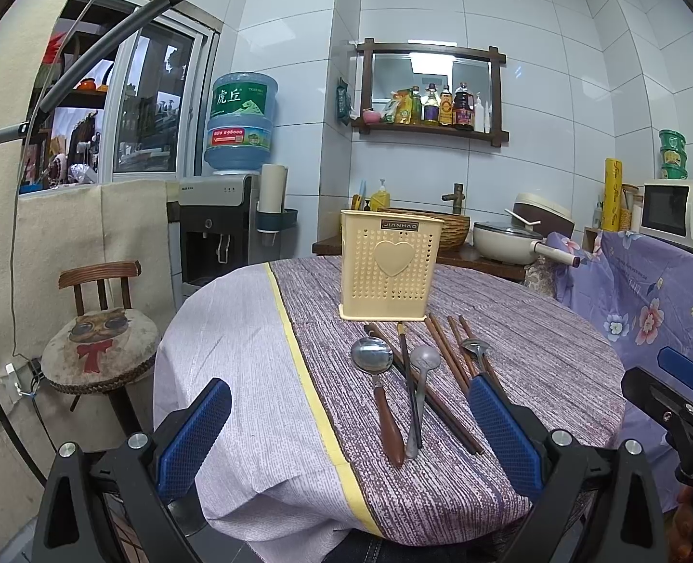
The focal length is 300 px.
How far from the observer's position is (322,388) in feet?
0.868

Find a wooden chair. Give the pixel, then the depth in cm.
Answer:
(100, 335), 47.5 cm

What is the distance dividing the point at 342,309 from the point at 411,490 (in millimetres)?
306

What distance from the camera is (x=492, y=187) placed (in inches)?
49.63

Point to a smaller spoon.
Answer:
(476,350)

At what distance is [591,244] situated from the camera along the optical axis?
1099 millimetres

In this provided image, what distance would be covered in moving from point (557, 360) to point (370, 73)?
1.505 m

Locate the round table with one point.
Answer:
(233, 355)

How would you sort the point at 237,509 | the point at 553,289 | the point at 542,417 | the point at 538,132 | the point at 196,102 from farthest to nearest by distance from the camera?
the point at 538,132 → the point at 196,102 → the point at 553,289 → the point at 542,417 → the point at 237,509

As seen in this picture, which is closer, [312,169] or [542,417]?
[542,417]

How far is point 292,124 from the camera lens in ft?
3.459

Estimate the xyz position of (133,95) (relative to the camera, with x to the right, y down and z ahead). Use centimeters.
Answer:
(-77.6, -69.1, 70.2)

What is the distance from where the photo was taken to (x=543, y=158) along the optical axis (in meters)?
1.141

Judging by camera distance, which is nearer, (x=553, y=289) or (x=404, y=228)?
(x=404, y=228)

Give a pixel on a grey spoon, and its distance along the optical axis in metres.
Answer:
[420,388], 0.262 metres

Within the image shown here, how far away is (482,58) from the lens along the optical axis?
1.057 meters

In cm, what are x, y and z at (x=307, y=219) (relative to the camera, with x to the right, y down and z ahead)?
(-15.4, -24.4, 114.4)

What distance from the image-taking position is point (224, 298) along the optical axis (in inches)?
18.52

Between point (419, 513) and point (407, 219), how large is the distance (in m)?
0.339

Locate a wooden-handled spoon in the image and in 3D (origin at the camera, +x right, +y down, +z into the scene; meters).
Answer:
(376, 379), at (0.030, 0.097, 0.281)

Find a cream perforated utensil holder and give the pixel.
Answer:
(388, 266)

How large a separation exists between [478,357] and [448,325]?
0.105 m

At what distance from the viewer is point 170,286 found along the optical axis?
1002mm
